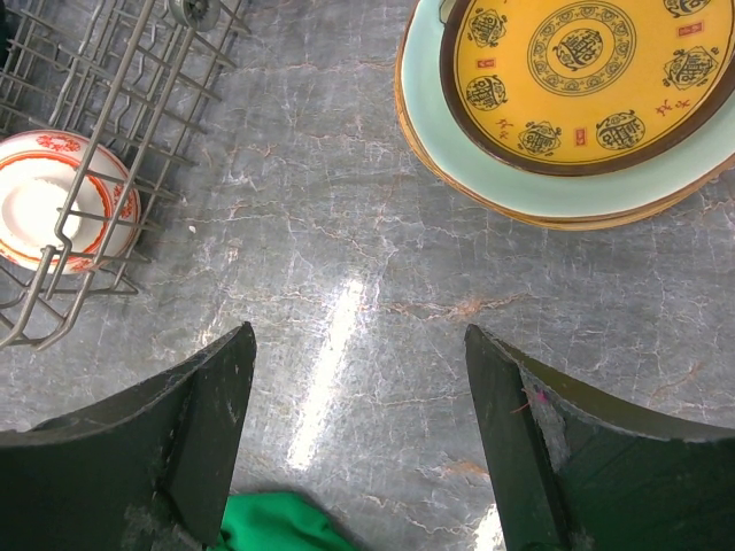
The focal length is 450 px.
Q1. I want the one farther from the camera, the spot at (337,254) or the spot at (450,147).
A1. The spot at (337,254) sits farther back.

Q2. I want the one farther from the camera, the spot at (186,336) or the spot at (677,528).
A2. The spot at (186,336) sits farther back.

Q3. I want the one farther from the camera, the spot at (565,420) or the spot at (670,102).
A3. The spot at (670,102) sits farther back.

